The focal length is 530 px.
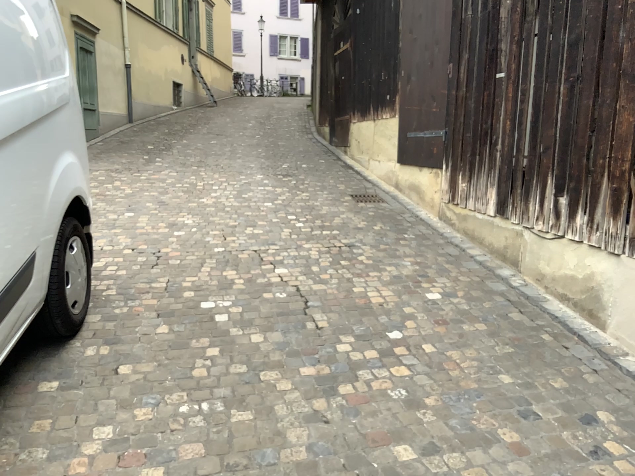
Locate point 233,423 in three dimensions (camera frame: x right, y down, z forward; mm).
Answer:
(-346, 813, 2324)

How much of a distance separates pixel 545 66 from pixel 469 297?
1695 millimetres

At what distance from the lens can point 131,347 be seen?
293 cm

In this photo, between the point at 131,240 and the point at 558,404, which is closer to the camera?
the point at 558,404

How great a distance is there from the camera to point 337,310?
11.5 feet

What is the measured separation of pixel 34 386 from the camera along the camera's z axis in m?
2.54

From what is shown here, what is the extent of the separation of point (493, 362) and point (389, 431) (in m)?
0.90

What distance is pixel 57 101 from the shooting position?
2.65 metres

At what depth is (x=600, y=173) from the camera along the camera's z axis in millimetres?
3164

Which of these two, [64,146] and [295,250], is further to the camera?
[295,250]

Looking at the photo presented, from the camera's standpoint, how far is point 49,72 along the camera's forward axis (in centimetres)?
270

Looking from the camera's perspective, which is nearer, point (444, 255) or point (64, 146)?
point (64, 146)

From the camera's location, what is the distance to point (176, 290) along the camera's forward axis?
3721mm

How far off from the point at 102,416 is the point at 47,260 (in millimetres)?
765

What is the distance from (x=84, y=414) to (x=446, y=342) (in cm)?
195

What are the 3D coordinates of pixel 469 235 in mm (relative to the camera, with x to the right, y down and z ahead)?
(1468, -26, 4980)

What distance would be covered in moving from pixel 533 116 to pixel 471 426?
2.46 meters

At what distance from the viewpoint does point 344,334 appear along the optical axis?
3.17m

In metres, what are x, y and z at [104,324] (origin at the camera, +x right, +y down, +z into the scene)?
(-1.24, 0.52, 3.17)

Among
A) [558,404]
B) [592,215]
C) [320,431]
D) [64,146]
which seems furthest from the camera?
[592,215]

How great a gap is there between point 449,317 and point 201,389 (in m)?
1.68

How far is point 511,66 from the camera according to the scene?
418 cm

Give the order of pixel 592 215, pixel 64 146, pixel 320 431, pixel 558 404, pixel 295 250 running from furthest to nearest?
pixel 295 250
pixel 592 215
pixel 64 146
pixel 558 404
pixel 320 431
